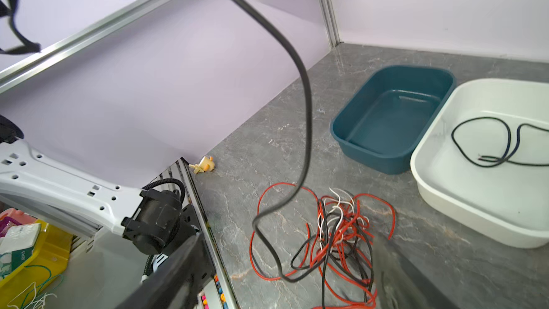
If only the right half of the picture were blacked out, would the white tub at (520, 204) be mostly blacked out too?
yes

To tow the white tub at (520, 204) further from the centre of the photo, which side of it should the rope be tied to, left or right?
right

